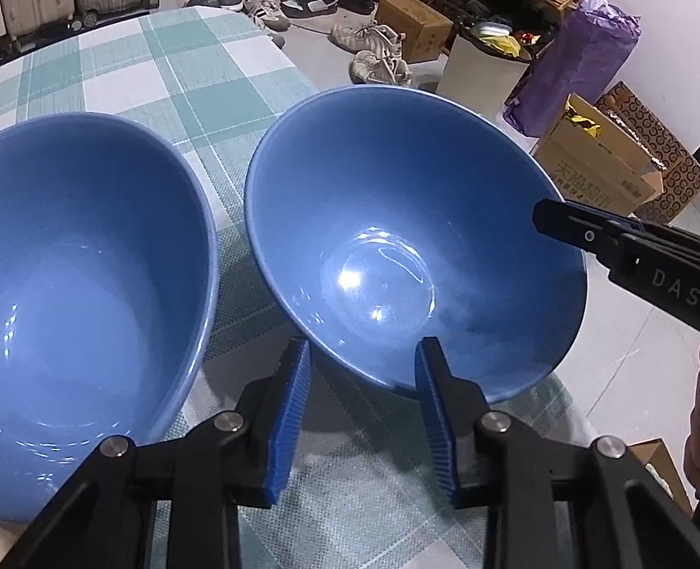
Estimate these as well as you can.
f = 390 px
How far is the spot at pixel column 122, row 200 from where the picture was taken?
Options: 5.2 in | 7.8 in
7.8 in
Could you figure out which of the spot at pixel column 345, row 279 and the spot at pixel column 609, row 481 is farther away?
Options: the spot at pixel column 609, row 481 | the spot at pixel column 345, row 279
the spot at pixel column 345, row 279
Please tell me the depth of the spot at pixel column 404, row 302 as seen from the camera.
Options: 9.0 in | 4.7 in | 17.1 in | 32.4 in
9.0 in
